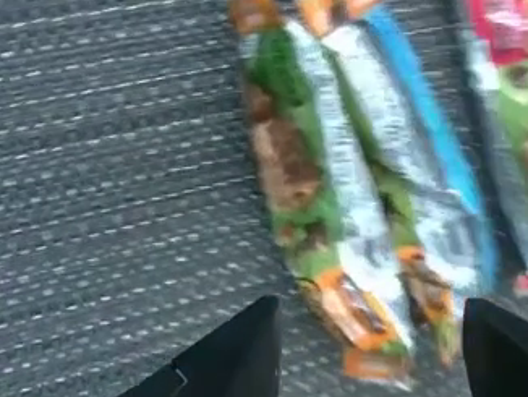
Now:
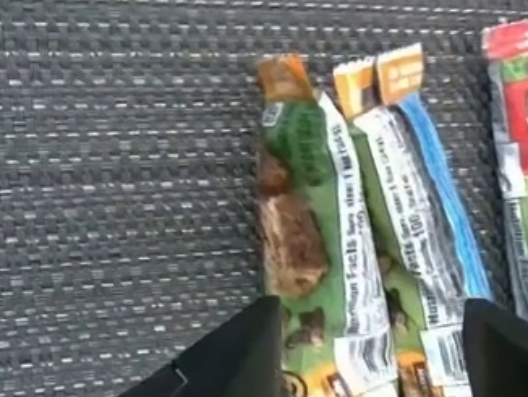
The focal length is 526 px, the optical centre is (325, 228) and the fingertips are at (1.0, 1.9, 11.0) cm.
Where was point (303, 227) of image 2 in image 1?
[294, 145]
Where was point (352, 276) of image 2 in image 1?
[345, 184]
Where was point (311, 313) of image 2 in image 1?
[313, 223]
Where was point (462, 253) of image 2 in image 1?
[443, 150]
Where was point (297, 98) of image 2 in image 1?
[267, 26]
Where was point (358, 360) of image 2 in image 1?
[362, 259]
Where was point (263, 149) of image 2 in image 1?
[245, 81]
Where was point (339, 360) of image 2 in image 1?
[344, 262]
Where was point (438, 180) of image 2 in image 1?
[412, 85]
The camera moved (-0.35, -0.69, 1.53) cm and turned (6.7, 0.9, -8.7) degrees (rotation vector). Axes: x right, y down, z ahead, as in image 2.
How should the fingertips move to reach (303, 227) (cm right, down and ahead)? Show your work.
In image 1: (294, 145)
Lens distortion: small
Corrected for the turn = (294, 145) rotated by (-6.7, -0.9, 8.7) degrees = (294, 203)
Shift in y = 203 - 227 = -24 px
Pixels from centre = 203 - 228 = -25 px
Depth = (focal length * move down - pixels from centre * move ahead) / shift = (526 * (-0.69) - (-25) * 1.53) / (-24) = (-362.94 - (-38.25)) / (-24) = -324.69 / (-24) = 13.5 cm
Right of the camera = (x - centre x) * depth / focal length = (303 - 325) * 13.5 / 526 = -0.6 cm
Down from the camera = (y - centre y) * depth / focal length = (227 - 228) * 13.5 / 526 = 0.0 cm
Offset = (right, down, depth) - fingertips = (-0.6, 0.0, 13.5) - (1.0, 1.9, 11.0) = (-1.6, -1.9, 2.5) cm
Would closing now pinch that exact spot? no
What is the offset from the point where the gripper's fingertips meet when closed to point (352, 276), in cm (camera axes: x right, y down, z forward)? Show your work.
In image 1: (345, 184)
Lens distortion: small
Corrected for the turn = (345, 184) rotated by (-6.7, -0.9, 8.7) degrees = (338, 248)
Shift in y = 248 - 276 = -28 px
Pixels from centre = 248 - 228 = 20 px
Depth = (focal length * move down - pixels from centre * move ahead) / shift = (526 * (-0.69) - 20 * 1.53) / (-28) = (-362.94 - 30.6) / (-28) = -393.54 / (-28) = 14.1 cm
Right of the camera = (x - centre x) * depth / focal length = (352 - 325) * 14.1 / 526 = 0.7 cm
Down from the camera = (y - centre y) * depth / focal length = (276 - 228) * 14.1 / 526 = 1.3 cm
Offset = (right, down, depth) - fingertips = (0.7, 1.3, 14.1) - (1.0, 1.9, 11.0) = (-0.3, -0.6, 3.1) cm
Would closing now pinch that exact spot? no
